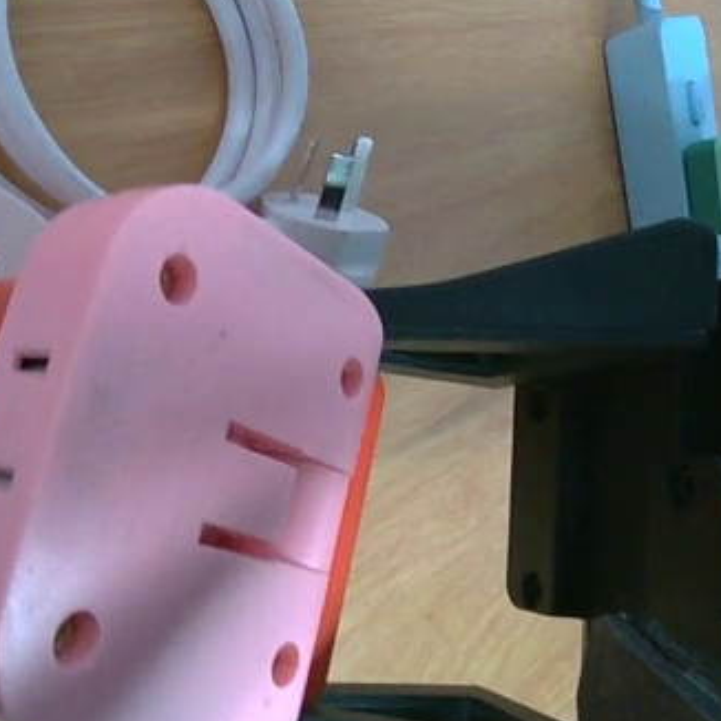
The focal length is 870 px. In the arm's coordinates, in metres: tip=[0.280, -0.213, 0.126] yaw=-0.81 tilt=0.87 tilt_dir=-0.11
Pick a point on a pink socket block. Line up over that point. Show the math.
Pink socket block: pixel (124, 584)
Spot straight below the gripper: (201, 641)
Offset right in the picture ~ -0.012 m
Offset up in the picture ~ 0.009 m
Picture right, in the arm's axes = (cos(yaw), sin(yaw)) = (cos(-0.81), sin(-0.81)) = (0.689, -0.724)
Picture up, in the arm's axes = (-sin(yaw), cos(yaw)) = (0.724, 0.689)
Move = offset right * picture right + offset up * picture up = -0.012 * (0.689, -0.724) + 0.009 * (0.724, 0.689) = (-0.002, 0.015) m
Goal = tip + move = (0.280, -0.213) + (-0.002, 0.015) = (0.278, -0.198) m
Distance to move = sqrt((-0.002)**2 + 0.015**2) = 0.015 m
Lined up to begin with (within 0.02 m)? 0.015 < 0.02, so yes
